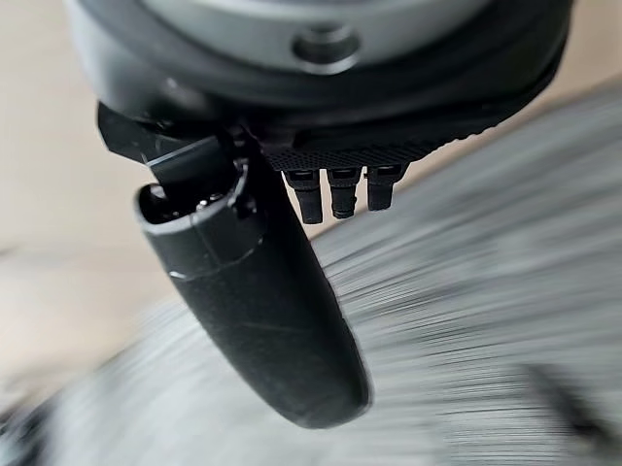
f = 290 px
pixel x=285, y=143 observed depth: 6.5 cm
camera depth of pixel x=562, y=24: 5.1 cm
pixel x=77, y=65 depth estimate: 30.8 cm
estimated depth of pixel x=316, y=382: 8.1 cm
